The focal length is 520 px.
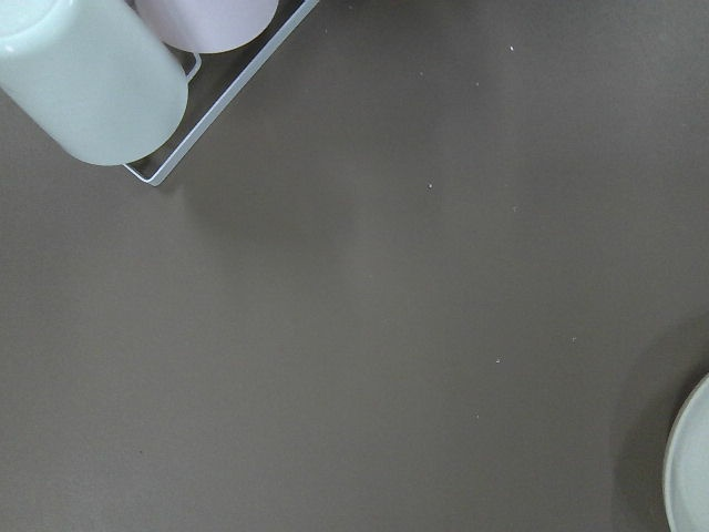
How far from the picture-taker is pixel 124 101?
0.766 feet

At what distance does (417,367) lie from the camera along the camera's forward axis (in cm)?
35.0

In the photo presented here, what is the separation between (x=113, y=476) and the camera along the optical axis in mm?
346

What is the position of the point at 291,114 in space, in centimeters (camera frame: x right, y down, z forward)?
(-4.3, -10.5, 35.1)

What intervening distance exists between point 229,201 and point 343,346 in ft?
0.411

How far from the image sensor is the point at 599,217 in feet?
1.161

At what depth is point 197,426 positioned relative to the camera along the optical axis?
1.140ft

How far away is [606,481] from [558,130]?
243mm

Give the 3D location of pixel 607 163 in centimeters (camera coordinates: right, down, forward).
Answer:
(17.4, -7.3, 35.4)

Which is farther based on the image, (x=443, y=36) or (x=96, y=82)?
(x=443, y=36)

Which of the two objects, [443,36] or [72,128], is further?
[443,36]

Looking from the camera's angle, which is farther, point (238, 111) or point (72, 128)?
point (238, 111)

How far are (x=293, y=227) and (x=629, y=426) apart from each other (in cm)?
26.8

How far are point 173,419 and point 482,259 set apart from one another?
0.773 feet

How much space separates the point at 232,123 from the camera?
1.150ft

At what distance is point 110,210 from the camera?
348mm

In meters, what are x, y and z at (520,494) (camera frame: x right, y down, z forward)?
(0.112, 0.154, 0.351)

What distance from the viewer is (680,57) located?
356 millimetres

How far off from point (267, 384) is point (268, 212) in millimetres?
116

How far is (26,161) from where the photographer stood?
1.138 feet

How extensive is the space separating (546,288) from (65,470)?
0.348 metres
